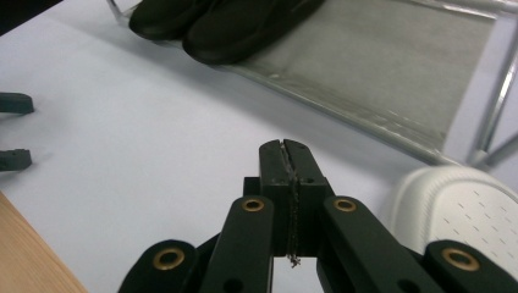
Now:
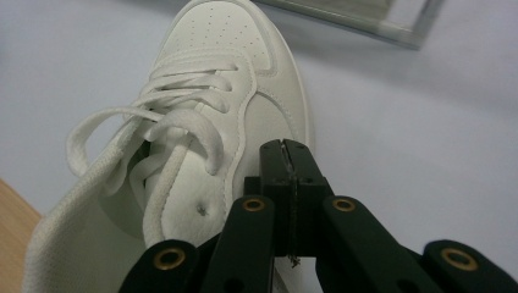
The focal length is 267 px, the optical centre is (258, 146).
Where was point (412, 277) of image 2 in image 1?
on the gripper
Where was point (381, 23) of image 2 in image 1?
[439, 155]
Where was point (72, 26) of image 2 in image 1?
[141, 104]
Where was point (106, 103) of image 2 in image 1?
[175, 191]
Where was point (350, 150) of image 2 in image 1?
hidden
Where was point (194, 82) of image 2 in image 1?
hidden
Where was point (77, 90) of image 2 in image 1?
[145, 173]
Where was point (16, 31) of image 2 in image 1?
[85, 100]
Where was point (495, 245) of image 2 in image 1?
out of view
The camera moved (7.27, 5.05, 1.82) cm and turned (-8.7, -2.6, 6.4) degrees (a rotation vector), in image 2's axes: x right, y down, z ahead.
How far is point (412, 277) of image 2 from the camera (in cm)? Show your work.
Same point in image 1: it moves with the camera, so can't triangulate
Estimated depth ≈ 4.8 cm
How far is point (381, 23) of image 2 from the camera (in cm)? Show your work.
Same point in image 1: (439, 155)
Lens distortion: small
Without the rotation = (439, 155) rotated by (8.7, 2.6, -6.4) degrees = (457, 92)
Disparity in x = 457 - 381 = 76 px
Pixels from centre = 457 - 258 = 199 px
Depth = (focal length · move right - pixels from centre · move ahead) / disparity = (267 · 7.27 - 199 · 1.82) / 76 = (1941.09 - 362.18) / 76 = 1578.91 / 76 = 20.8 cm
